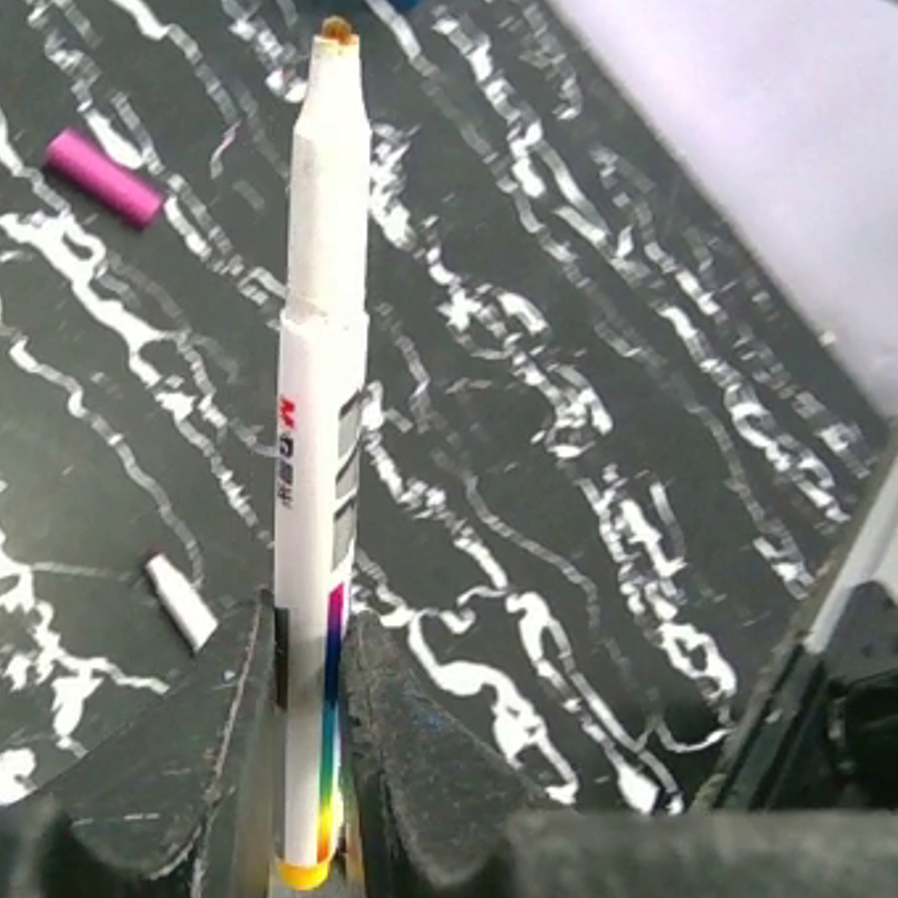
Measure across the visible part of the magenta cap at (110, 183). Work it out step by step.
Actual size: about 4.2 cm
Opposite edges: (54, 143), (155, 216)
Size in pixels = sqrt((155 - 54)^2 + (216 - 143)^2) = 125 px
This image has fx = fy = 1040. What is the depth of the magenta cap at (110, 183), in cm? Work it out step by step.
Depth = focal length * actual size / size in pixels = 1040 * 4.2 / 125 = 34.9 cm
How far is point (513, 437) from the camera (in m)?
0.43
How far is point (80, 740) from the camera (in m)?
0.10
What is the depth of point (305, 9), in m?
0.48
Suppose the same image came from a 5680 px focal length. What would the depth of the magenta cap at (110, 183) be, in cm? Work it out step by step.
Depth = focal length * actual size / size in pixels = 5680 * 4.2 / 125 = 190.8 cm
